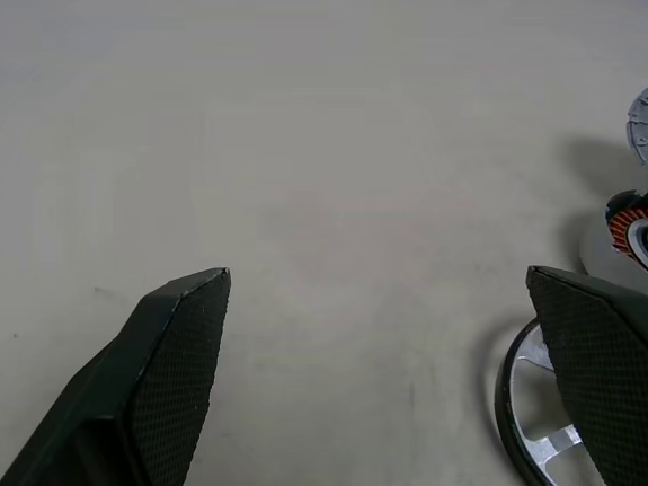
The rotor at pixel [538, 444] closer than the spot at [216, 317]?
Answer: no
How far into the scene is the spot at [203, 405], counting from the camera, in centimeters?
Answer: 8.4 cm
How much farther than the spot at [566, 277] is the spot at [349, 318] from the camera, in centimeters?
Answer: 8.8 cm
How far is the rotor at pixel [538, 444] from the spot at [348, 478], in centimeters?
Answer: 6.2 cm
Find the distance between the spot at [566, 277] and the spot at [379, 444]. Give it in centimeters.
Answer: 8.7 cm
How much distance separates the camera from the spot at [379, 444], in centimeters?
Answer: 14.5 cm
How far away from the viewer does the spot at [348, 478] sit, in centimeters?
Answer: 13.6 cm
Give me the direct distance from the spot at [203, 405] to the spot at [447, 469]. Give it in centimeters.
Answer: 9.6 cm
